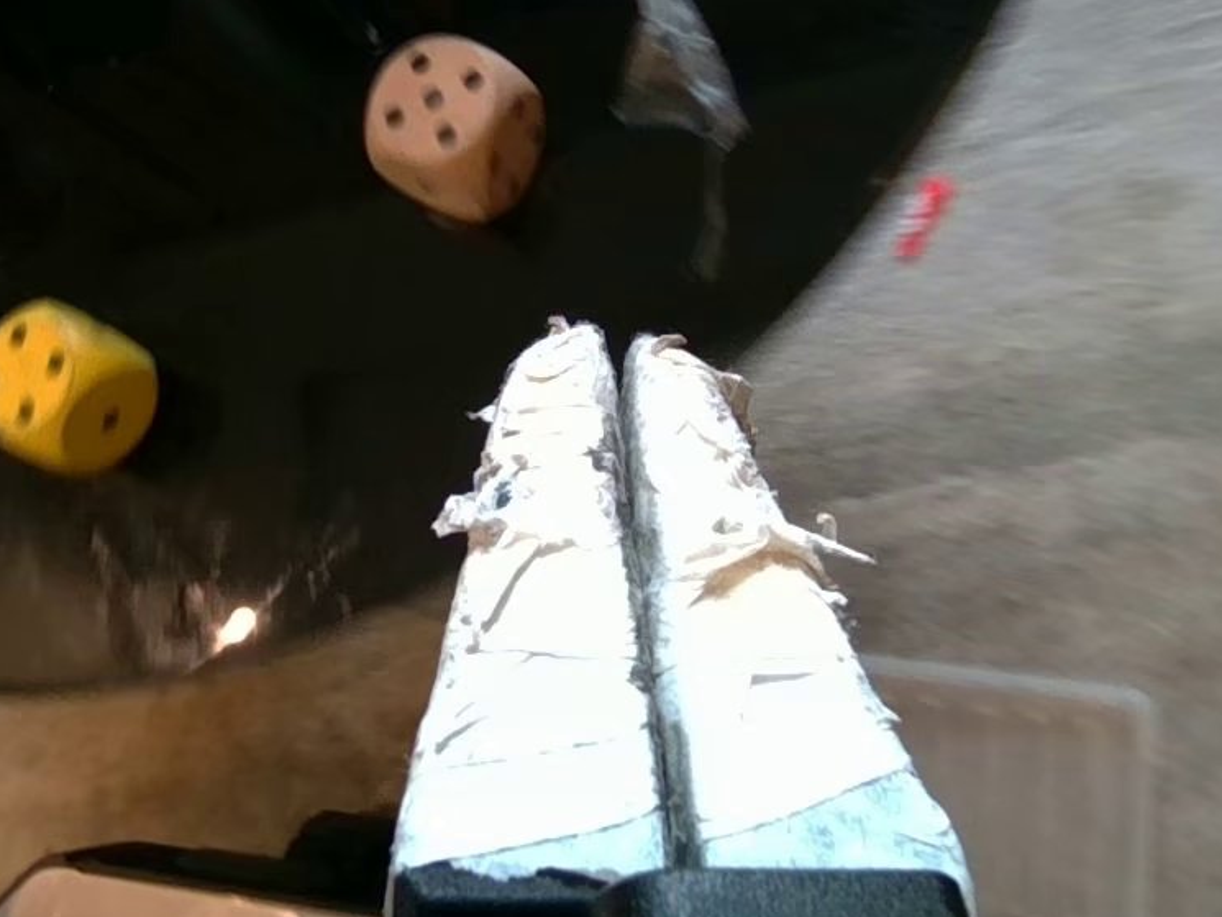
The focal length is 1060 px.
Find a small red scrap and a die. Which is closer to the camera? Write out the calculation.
Small red scrap: pixel (917, 240), depth: about 80.5 cm
Die: pixel (458, 128), depth: about 38.5 cm
Compare the depths: 38.5 < 80.5
Answer: die
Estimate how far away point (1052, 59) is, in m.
0.80
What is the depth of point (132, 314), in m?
0.47
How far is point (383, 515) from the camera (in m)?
0.41
